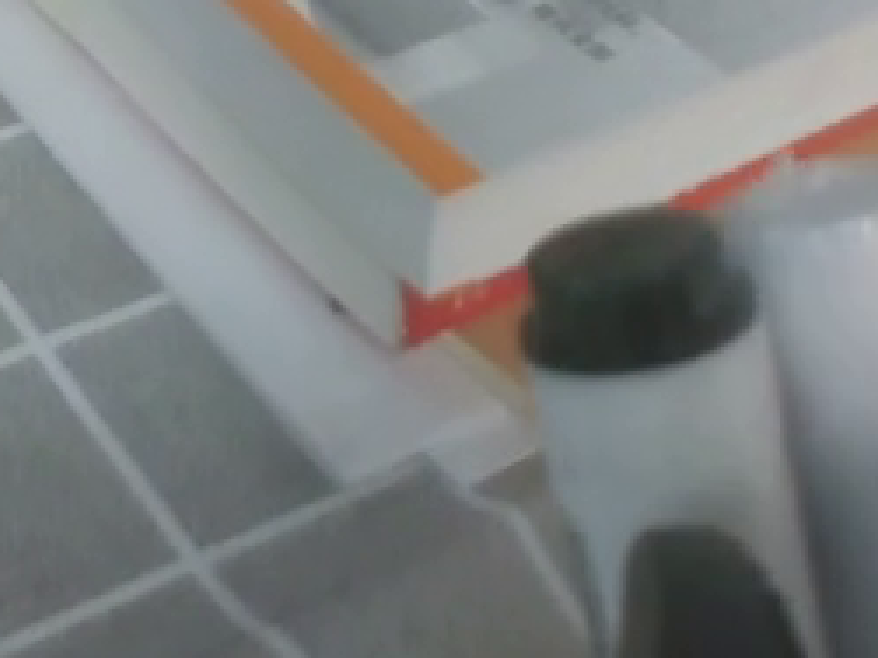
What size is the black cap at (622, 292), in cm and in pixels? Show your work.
True size ≈ 1.3 cm
Endpoints: (534, 305), (742, 275)
Apparent size = sqrt((742 - 534)^2 + (305 - 275)^2) = 210 px
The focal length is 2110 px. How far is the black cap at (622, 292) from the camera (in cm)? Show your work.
Depth = focal length * true size / apparent size = 2110 * 1.3 / 210 = 13.1 cm
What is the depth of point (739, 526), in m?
0.135
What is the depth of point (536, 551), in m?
0.293
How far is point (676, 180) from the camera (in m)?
0.309
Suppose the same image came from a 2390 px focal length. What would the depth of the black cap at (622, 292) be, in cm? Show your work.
Depth = focal length * true size / apparent size = 2390 * 1.3 / 210 = 14.8 cm
